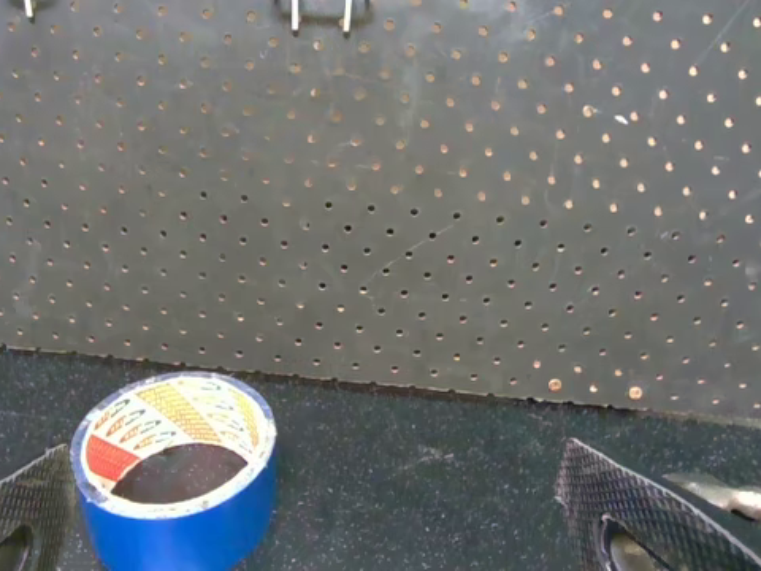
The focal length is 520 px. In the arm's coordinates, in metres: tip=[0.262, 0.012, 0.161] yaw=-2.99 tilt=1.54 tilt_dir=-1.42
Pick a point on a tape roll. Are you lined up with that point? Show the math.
Tape roll: pixel (178, 468)
Going straight down, the gripper lands: below the image
Error right in the image ≈ -0.070 m
Error up in the image ≈ 0.124 m
Image right, in the arm's axes = (cos(yaw), sin(yaw)) = (cos(-2.99), sin(-2.99)) = (-0.989, -0.151)
Image up, in the arm's axes = (-sin(yaw), cos(yaw)) = (0.151, -0.989)
Move = error right × image right + error up × image up = -0.070 × (-0.989, -0.151) + 0.124 × (0.151, -0.989) = (0.088, -0.112) m
Goal = tip + move = (0.262, 0.012) + (0.088, -0.112) = (0.350, -0.100) m
Distance to move = √(0.088² + (-0.112)²) = 0.142 m
Lined up (within 0.02 m)? 0.142 ≥ 0.02, so no
